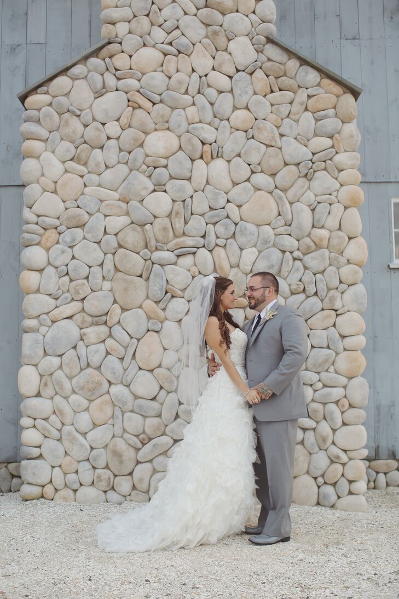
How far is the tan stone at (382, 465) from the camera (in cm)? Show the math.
Endpoints: (368, 465), (398, 465)
Physical span ≈ 31.3 cm
Apparent span = 398 − 368 = 30 px
Focal length ≈ 540 px
Depth = focal length × physical span ÷ apparent span = 540 × 31.3 ÷ 30 = 563.4 cm
